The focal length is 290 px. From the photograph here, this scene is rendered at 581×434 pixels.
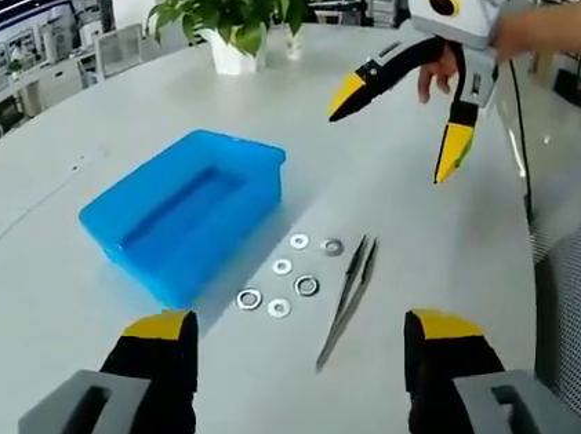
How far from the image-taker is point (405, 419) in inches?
5.36

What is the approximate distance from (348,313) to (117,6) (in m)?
3.97

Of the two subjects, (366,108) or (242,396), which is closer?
(242,396)

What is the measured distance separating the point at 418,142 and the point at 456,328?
336 mm

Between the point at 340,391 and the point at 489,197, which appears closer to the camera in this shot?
the point at 340,391

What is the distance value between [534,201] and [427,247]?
0.583 feet

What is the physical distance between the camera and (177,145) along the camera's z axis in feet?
0.94

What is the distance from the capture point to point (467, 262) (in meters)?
0.22

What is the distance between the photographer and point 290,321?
0.20 meters

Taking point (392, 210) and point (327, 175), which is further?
point (327, 175)

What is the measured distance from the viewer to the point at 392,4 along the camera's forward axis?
175.89 inches

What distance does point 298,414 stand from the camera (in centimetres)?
14.7

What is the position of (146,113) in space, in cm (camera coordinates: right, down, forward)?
(-28.7, -19.6, 50.1)

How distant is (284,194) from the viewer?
0.30m

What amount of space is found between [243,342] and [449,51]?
29.7 cm

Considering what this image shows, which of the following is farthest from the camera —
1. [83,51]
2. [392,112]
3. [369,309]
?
[83,51]

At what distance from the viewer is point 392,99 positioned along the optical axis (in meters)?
0.49

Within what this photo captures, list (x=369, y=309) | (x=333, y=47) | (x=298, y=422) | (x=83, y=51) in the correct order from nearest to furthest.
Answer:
1. (x=298, y=422)
2. (x=369, y=309)
3. (x=333, y=47)
4. (x=83, y=51)

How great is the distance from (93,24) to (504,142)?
372.5 centimetres

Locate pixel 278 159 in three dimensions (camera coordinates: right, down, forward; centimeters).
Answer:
(-1.1, -5.1, 25.5)

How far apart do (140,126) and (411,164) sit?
1.480 feet

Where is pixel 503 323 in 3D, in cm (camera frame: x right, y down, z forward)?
(16.1, 8.8, 17.1)

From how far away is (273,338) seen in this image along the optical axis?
0.19 meters
